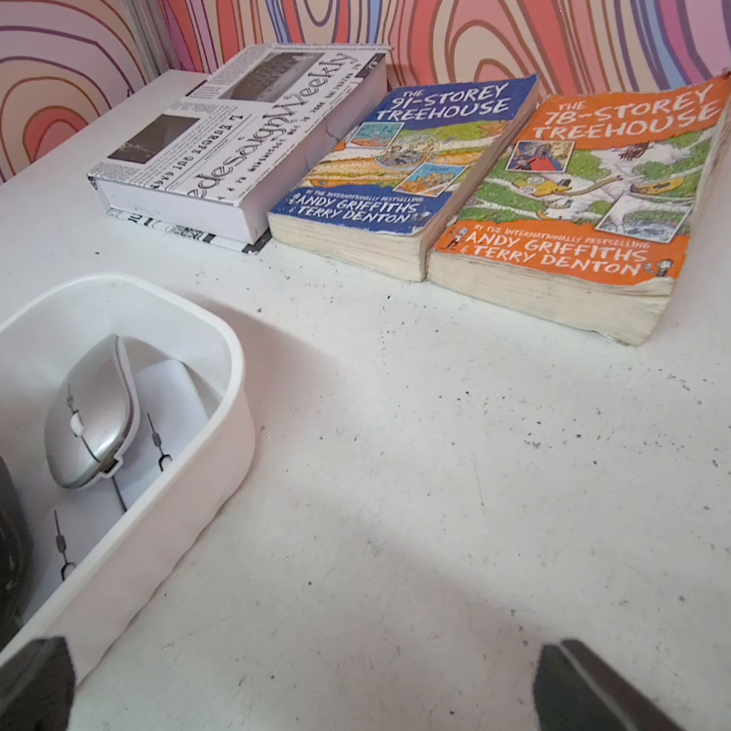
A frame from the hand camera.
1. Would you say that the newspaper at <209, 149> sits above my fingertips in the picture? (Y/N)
Y
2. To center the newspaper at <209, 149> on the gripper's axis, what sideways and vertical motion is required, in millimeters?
93 mm to the left and 76 mm up
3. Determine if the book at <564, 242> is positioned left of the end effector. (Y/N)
N
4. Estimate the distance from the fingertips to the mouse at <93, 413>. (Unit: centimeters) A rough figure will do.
19 cm
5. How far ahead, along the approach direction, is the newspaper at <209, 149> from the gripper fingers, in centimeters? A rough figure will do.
40 cm
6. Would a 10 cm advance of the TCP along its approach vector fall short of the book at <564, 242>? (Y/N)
Y
